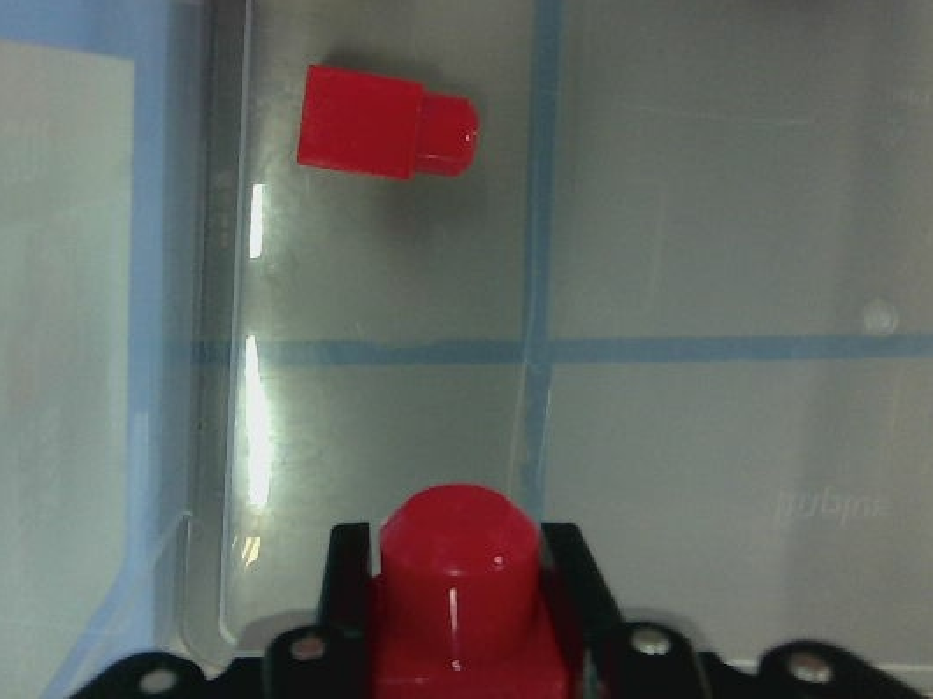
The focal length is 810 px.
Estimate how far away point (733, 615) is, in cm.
33.5
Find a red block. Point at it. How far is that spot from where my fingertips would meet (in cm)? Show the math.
Where the fingertips would meet: pixel (454, 572), depth ≈ 16.0 cm
Red block: pixel (369, 123), depth ≈ 25.0 cm
Forward = object depth - fingertip depth = 25.0 - 16.0 = 9.0 cm
Right of the fingertips ≈ -1.9 cm
Down from the fingertips ≈ -10.6 cm
Straight-line distance = √(forward² + right² + down²) = √(9.0² + (-1.9)² + (-10.6)²) = 14.0 cm
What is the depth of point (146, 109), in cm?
23.1
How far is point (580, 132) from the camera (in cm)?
29.1
